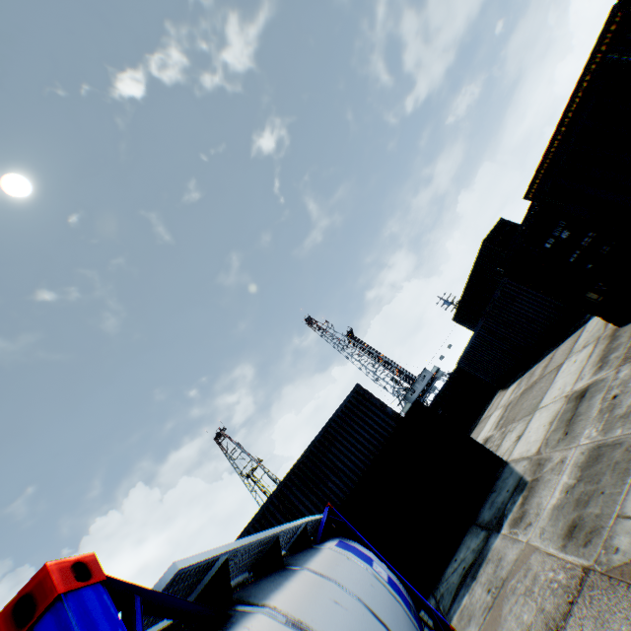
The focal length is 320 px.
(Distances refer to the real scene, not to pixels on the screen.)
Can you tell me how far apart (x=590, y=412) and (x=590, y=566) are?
11.5 ft

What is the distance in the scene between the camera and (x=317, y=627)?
2471 mm

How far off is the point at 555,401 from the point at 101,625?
34.4 feet

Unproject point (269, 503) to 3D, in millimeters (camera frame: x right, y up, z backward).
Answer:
(-2048, -8390, -14094)

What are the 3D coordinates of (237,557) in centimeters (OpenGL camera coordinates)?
(-77, -238, -310)

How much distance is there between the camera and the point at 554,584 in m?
4.05

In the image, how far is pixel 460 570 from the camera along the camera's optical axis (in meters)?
7.28

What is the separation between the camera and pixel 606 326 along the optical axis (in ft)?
27.9

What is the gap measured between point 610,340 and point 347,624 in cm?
862

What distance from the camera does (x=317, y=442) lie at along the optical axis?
14945mm

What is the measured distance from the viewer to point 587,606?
11.0 ft

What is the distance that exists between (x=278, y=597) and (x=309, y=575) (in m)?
0.97

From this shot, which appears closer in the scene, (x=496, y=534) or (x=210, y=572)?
(x=210, y=572)

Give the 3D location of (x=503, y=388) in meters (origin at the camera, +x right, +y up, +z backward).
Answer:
(11.45, -4.48, -19.23)

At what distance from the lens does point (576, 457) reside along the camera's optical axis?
5578 millimetres

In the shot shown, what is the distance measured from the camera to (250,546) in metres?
3.30

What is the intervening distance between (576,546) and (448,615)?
12.8 ft

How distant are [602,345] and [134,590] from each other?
10.3 meters

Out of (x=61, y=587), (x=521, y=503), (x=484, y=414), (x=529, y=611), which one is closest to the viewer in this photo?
(x=61, y=587)

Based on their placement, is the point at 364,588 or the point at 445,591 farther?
the point at 445,591

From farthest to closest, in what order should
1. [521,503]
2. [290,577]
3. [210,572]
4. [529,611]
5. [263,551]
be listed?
[521,503] > [529,611] > [263,551] > [290,577] > [210,572]

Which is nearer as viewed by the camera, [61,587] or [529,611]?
[61,587]

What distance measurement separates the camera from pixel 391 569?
618 centimetres
